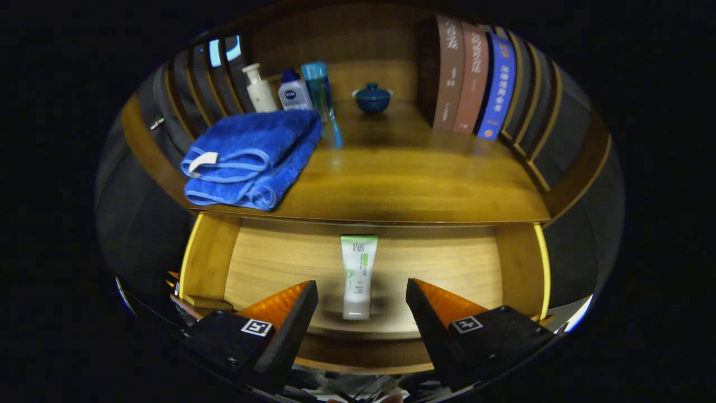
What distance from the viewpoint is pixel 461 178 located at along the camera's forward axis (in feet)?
0.628

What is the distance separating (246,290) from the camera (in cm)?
23.3

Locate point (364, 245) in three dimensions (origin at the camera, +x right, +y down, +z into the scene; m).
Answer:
(0.003, 0.057, 0.243)

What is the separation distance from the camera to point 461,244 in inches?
9.91

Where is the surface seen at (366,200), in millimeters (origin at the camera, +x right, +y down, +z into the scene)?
(4, -10, 183)

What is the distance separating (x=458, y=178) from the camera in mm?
192

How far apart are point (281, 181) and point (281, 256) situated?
0.150m

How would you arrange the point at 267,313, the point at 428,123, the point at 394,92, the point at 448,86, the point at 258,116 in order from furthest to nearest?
the point at 394,92 > the point at 428,123 > the point at 258,116 > the point at 448,86 > the point at 267,313

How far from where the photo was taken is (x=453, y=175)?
19.5 centimetres

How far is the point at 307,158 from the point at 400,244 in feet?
0.625

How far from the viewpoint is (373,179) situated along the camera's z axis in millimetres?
199

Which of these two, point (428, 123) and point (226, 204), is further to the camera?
point (428, 123)

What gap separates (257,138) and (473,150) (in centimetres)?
29.1

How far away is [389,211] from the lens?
173 mm

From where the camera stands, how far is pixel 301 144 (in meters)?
0.218

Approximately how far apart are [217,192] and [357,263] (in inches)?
8.15

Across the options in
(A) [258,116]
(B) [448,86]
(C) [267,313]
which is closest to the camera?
(C) [267,313]

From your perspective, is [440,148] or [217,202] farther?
[440,148]

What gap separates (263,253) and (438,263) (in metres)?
0.277

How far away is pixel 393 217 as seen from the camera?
6.64 inches

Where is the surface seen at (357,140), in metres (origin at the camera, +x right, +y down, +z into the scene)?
(-0.007, -0.113, 0.248)

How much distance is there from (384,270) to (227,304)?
11.14 inches

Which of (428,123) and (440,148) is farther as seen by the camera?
(428,123)
